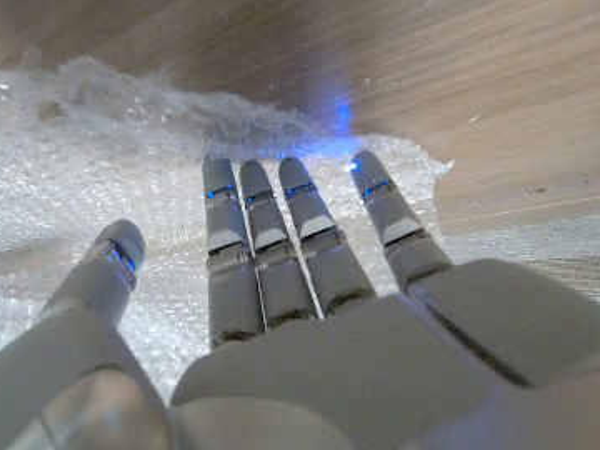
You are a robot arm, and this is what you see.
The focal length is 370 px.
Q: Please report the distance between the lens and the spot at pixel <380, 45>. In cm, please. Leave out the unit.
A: 11.4
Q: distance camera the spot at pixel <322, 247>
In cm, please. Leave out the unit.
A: 11.1
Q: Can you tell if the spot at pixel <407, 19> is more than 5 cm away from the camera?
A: yes
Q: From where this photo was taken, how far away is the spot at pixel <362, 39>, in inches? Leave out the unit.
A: 4.3
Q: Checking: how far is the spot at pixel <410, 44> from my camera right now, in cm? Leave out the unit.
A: 11.6
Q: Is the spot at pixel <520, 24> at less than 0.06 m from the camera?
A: no
